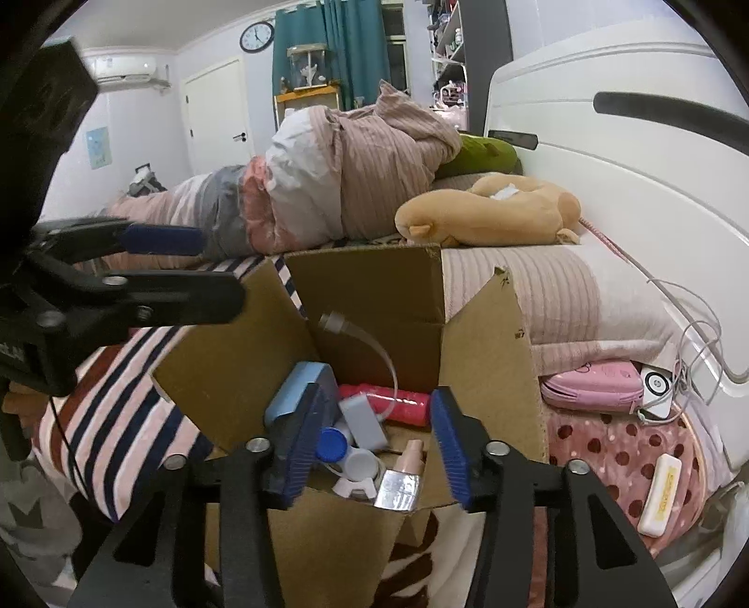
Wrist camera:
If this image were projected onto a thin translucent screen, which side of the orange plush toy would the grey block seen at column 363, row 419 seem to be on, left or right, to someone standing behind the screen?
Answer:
Right.
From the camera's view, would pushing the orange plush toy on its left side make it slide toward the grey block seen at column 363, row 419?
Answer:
No.
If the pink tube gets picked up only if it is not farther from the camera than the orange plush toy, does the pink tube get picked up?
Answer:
Yes.
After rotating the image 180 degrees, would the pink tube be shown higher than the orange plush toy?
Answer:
Yes.
